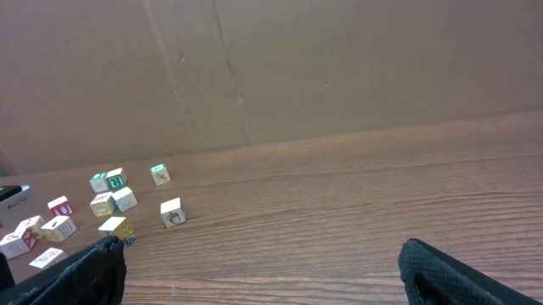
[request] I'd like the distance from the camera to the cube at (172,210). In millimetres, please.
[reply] 417 millimetres
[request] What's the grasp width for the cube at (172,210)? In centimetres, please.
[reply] 3.4 centimetres
